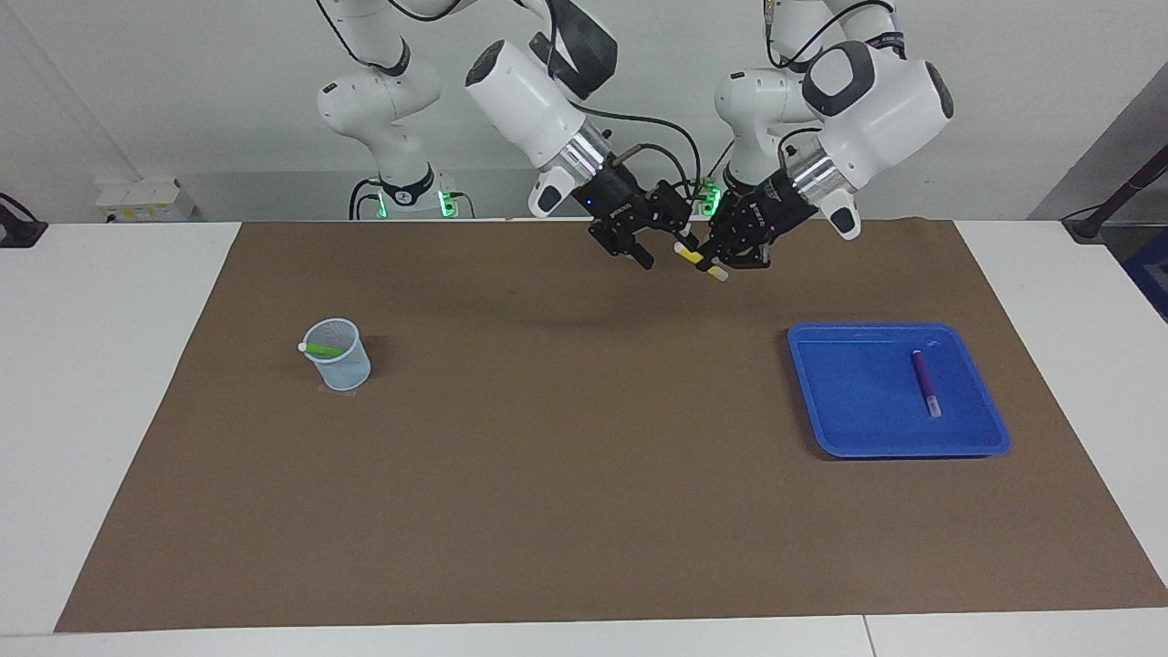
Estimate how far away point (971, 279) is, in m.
1.167
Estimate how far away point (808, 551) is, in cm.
84.2
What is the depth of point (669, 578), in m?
0.819
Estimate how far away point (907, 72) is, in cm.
60.9
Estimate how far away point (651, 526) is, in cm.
86.2
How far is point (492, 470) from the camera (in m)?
0.910
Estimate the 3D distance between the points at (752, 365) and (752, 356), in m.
0.021
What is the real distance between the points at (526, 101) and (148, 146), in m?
1.748
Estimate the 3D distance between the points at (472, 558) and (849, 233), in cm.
68.9
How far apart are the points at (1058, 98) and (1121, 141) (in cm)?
80.2
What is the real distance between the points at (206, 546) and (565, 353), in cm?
63.0
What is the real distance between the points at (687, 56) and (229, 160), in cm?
148.2
